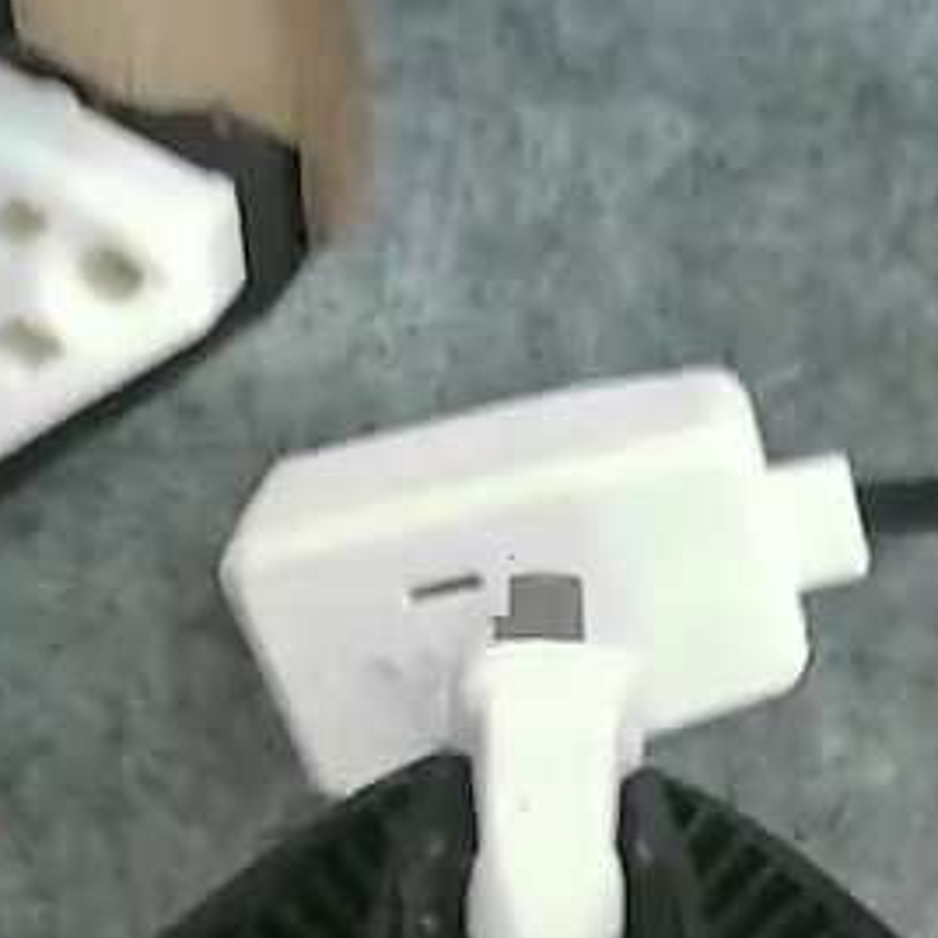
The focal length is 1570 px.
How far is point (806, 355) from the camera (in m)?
0.15
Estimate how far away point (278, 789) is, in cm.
17.1
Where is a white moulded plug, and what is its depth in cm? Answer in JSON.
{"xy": [547, 719], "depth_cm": 12.6}
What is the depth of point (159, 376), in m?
0.14
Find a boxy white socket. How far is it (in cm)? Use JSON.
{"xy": [561, 565], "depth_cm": 13.7}
